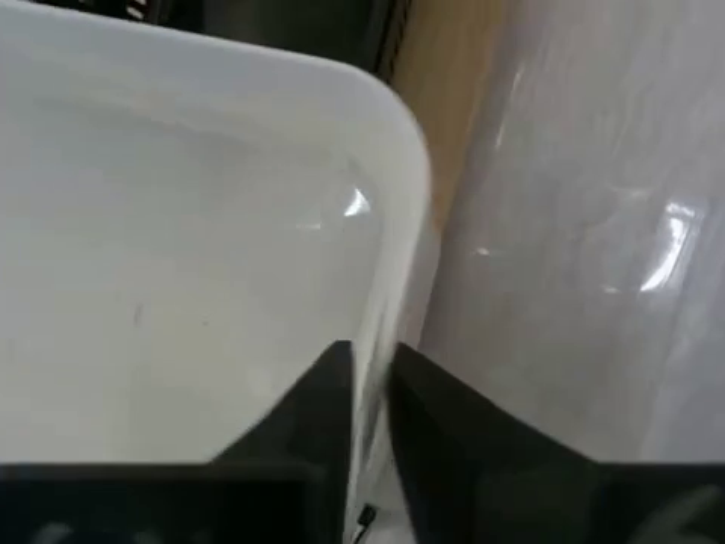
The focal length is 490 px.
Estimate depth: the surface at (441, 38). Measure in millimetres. 250
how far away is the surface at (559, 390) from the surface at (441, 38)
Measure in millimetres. 194
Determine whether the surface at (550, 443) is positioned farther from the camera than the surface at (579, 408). no
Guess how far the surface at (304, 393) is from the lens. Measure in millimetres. 77
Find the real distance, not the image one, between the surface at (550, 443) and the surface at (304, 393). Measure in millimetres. 36
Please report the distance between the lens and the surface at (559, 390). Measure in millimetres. 272
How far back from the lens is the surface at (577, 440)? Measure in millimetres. 269
